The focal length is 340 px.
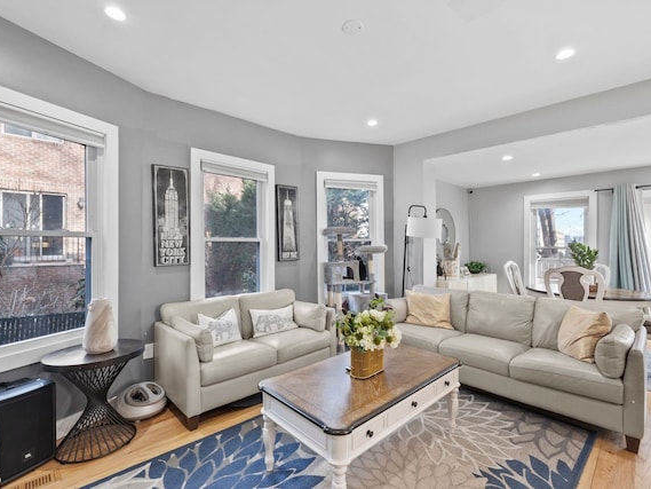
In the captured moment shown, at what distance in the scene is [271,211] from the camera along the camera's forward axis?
3878 millimetres

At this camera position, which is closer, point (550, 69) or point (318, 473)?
point (318, 473)

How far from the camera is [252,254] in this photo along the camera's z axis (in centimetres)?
384

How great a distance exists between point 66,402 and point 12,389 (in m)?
0.56

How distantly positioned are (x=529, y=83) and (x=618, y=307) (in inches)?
78.7

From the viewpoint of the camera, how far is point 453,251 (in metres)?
5.31

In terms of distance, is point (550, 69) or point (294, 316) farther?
point (294, 316)

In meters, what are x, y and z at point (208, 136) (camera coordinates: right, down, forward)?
(-1.18, -1.09, 3.43)

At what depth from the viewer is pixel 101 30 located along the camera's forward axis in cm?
217

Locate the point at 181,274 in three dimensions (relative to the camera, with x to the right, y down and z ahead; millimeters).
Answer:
(-1361, 281, 3214)

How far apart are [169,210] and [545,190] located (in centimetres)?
592

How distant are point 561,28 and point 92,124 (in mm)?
3287

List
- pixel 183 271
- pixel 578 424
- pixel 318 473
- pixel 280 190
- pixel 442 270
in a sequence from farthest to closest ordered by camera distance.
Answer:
pixel 442 270
pixel 280 190
pixel 183 271
pixel 578 424
pixel 318 473

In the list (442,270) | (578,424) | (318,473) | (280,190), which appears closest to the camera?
(318,473)

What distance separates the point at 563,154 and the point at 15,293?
5.61m

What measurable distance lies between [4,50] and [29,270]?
137 cm

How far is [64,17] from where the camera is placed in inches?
81.0

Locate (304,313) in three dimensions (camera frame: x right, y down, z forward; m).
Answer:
(-0.21, 0.72, 3.52)

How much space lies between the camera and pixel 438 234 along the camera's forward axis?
13.2 ft

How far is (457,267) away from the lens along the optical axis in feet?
17.3

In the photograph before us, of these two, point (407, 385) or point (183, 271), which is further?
point (183, 271)

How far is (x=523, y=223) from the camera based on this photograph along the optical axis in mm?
6004

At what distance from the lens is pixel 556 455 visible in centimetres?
207
